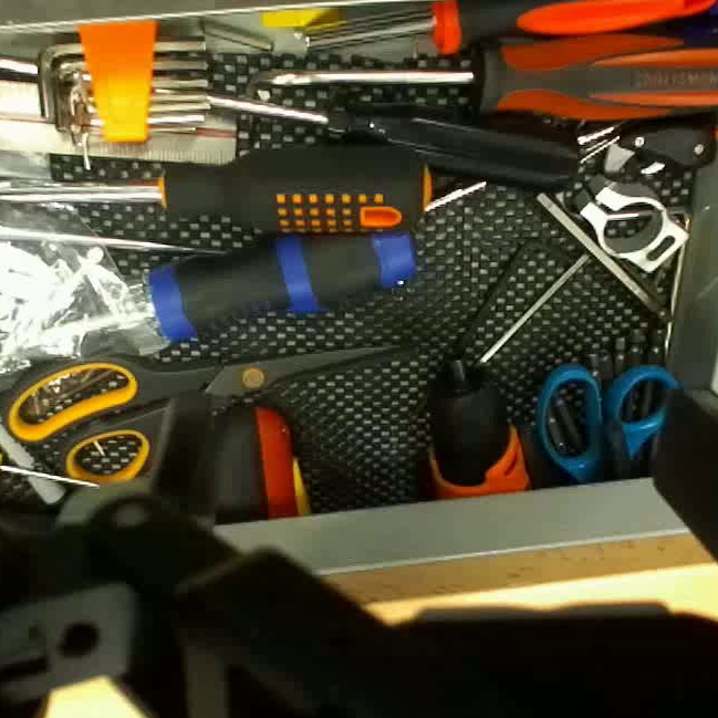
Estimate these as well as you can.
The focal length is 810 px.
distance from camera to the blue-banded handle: 13.4 in
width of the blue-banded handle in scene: 1.3 in
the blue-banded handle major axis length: 4.4 in
